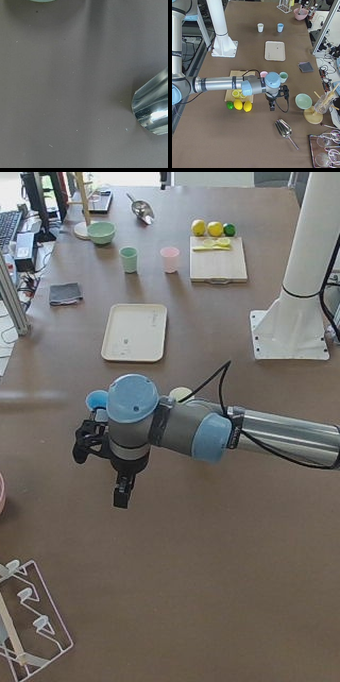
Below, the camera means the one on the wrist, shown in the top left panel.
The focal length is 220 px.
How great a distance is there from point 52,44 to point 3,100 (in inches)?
4.63

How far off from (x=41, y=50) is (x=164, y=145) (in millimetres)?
238

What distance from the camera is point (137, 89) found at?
341mm

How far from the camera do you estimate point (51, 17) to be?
36.2cm

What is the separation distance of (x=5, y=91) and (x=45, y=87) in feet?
0.219

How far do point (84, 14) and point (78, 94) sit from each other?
128 mm

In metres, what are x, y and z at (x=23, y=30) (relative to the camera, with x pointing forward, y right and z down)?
(0.362, -0.098, -0.087)

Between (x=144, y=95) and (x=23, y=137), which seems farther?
(x=23, y=137)

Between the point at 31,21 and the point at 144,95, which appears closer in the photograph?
the point at 144,95

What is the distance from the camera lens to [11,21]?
0.365 m

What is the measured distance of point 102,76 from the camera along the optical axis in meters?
0.346

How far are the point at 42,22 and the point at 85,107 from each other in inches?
6.00

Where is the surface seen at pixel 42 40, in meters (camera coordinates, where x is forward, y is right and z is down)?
(0.358, -0.067, -0.069)

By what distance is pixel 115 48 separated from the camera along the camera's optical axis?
350mm

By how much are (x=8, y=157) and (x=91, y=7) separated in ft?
0.885

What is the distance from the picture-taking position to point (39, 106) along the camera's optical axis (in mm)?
347

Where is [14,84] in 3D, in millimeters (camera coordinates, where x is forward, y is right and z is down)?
(353, -111, 0)

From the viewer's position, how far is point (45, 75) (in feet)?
1.154

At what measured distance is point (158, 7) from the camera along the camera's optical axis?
0.353m

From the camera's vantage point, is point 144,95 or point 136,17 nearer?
point 144,95

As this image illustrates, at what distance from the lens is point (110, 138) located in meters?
0.335
